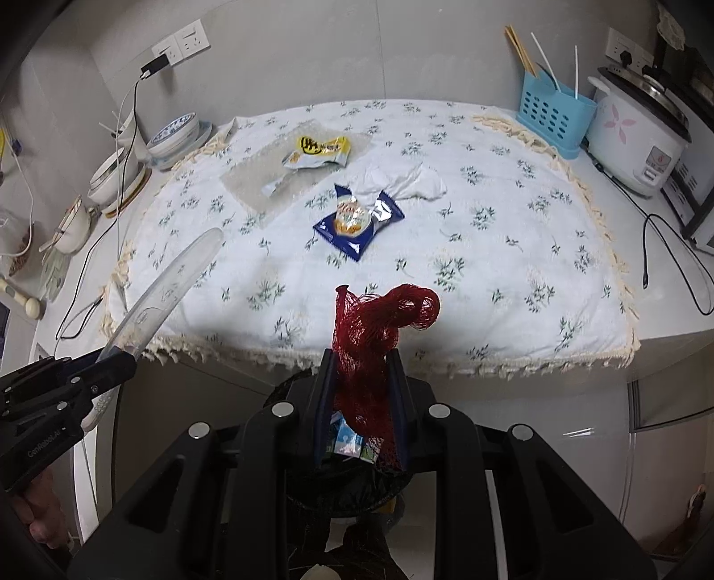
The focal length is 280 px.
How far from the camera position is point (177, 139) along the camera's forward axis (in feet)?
1.496

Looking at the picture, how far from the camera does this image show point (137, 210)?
45.8cm

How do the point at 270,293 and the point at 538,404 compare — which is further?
the point at 538,404

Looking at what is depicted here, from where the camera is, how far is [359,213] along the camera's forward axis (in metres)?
0.318

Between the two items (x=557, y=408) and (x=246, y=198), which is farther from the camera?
(x=557, y=408)

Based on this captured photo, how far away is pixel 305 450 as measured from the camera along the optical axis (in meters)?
0.064

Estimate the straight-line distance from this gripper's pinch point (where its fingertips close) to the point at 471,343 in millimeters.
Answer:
162

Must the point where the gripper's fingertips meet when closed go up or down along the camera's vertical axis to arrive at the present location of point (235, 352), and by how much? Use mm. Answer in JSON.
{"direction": "down", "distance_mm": 40}

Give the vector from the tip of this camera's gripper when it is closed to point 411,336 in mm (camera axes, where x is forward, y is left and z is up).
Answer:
(133, -45, -8)

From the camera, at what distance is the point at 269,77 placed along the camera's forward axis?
18.36 inches

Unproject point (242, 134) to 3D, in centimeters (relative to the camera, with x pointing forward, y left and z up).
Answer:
(51.6, 27.9, 36.0)

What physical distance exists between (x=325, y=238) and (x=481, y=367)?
235 millimetres

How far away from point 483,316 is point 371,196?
207 millimetres

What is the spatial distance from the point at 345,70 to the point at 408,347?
57.7cm

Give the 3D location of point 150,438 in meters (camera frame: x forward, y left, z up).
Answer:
(0.370, 0.433, -0.299)

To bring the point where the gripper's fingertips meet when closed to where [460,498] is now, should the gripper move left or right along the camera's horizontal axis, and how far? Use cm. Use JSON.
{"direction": "right", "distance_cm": 2.0}

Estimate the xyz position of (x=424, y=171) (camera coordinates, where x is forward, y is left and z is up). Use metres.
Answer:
(0.346, -0.083, 0.164)

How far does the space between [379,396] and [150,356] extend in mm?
424

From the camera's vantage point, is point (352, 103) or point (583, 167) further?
point (352, 103)

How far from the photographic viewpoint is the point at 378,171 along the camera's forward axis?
363mm

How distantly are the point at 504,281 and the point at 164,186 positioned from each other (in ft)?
2.200

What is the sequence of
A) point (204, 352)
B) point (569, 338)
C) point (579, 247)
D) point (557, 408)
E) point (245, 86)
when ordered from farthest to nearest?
point (557, 408) > point (245, 86) > point (204, 352) > point (579, 247) > point (569, 338)

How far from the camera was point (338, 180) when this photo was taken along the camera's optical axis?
1.260 feet

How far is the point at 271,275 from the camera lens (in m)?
0.316

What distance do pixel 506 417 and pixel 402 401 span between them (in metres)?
1.088

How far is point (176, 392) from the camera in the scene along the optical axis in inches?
18.72

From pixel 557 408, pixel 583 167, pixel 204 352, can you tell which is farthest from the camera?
pixel 557 408
